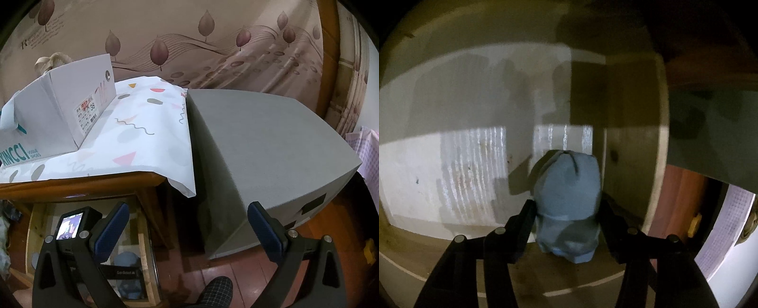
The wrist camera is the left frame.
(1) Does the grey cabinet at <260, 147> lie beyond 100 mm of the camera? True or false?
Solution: true
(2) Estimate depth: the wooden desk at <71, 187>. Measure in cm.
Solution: 12.7 cm
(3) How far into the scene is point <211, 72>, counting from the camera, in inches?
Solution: 17.3 in
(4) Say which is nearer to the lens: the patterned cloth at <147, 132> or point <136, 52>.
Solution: the patterned cloth at <147, 132>
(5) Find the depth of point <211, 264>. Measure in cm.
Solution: 44.5 cm
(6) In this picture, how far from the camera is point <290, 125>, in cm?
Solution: 27.6 cm
